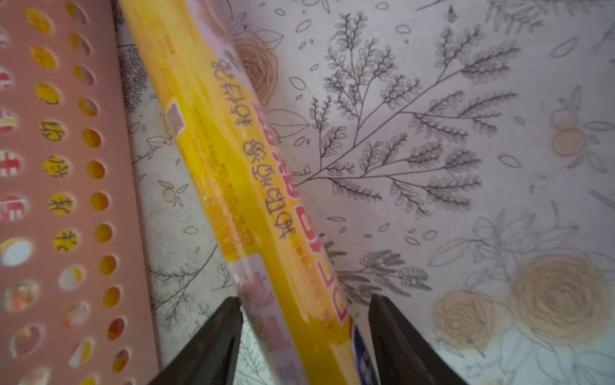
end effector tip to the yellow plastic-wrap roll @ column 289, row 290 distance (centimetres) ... 2.4
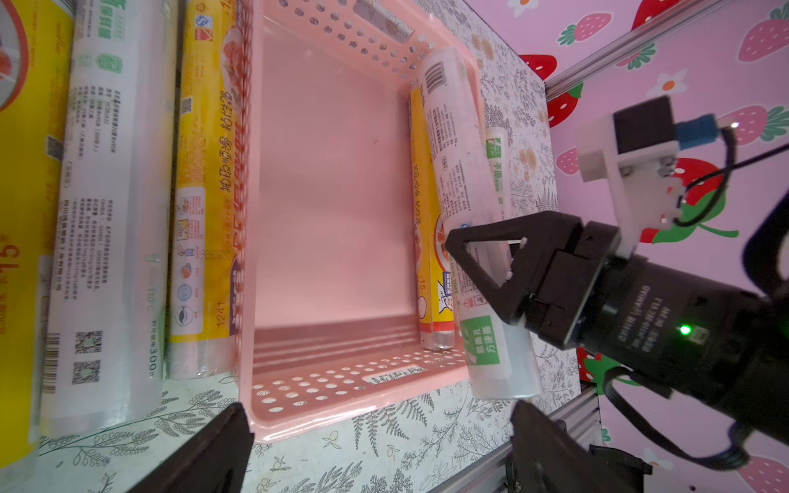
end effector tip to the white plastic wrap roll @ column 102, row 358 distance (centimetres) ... 15.2
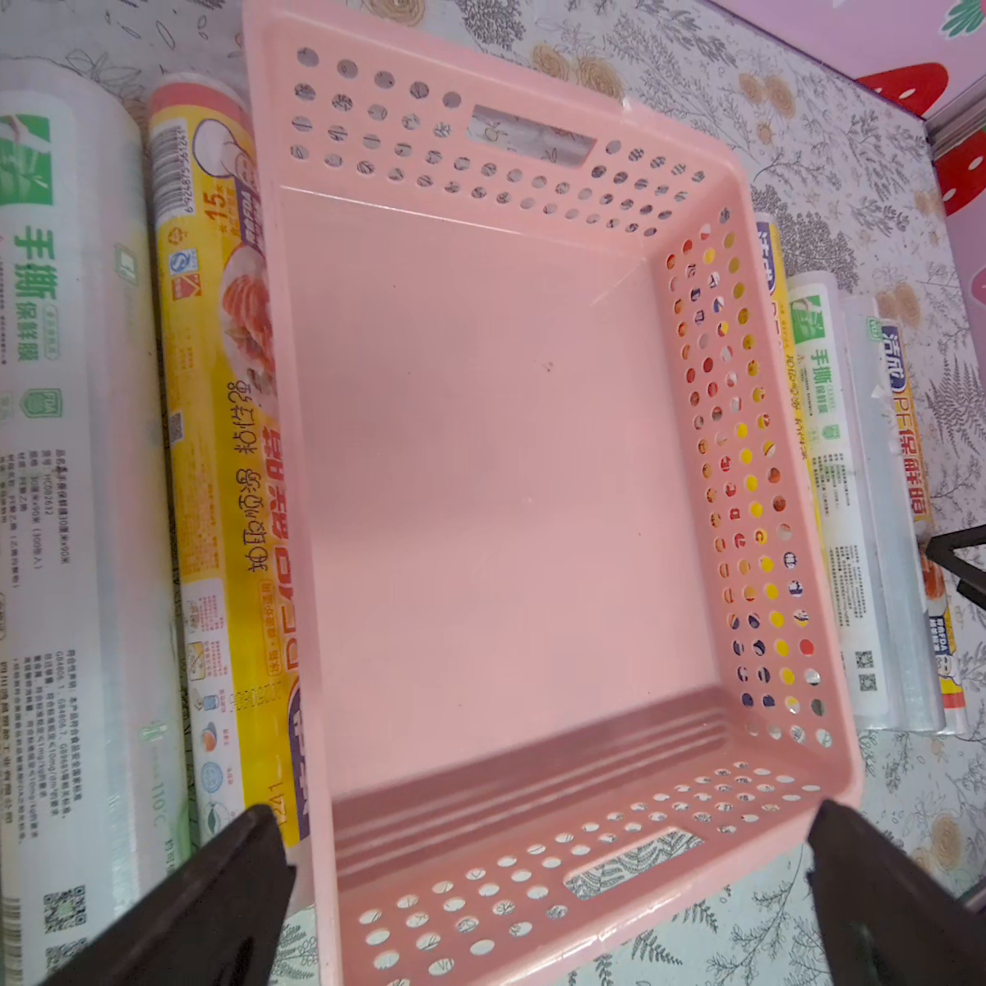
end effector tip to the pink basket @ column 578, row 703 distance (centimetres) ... 20.9
